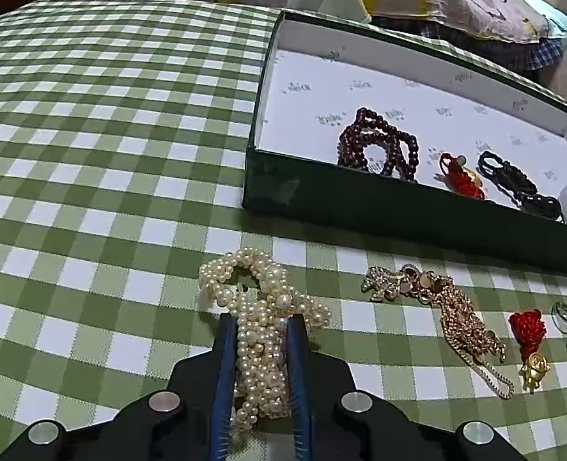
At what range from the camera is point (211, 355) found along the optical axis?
3.66 inches

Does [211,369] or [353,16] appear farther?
[353,16]

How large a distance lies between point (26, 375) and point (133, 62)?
240mm

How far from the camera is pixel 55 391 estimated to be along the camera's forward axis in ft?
0.362

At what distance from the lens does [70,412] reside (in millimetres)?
107

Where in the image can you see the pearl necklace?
(263, 323)

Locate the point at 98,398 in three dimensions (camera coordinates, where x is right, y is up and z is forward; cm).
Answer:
(-6.2, -5.7, 11.4)

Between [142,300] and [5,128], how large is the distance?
0.155 metres

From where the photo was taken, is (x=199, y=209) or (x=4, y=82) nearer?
(x=199, y=209)

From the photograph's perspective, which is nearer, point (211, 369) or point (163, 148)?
point (211, 369)

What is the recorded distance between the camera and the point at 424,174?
0.232 meters

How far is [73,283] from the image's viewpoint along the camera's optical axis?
140 mm

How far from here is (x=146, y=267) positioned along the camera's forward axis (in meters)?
0.152

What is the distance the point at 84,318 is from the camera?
132 mm

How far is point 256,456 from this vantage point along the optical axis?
0.113 metres

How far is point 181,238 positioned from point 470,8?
0.837 metres

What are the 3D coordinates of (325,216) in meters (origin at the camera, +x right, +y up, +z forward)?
(0.020, 0.007, 0.182)

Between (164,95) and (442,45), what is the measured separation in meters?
0.432

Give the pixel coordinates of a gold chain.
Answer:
[461, 323]
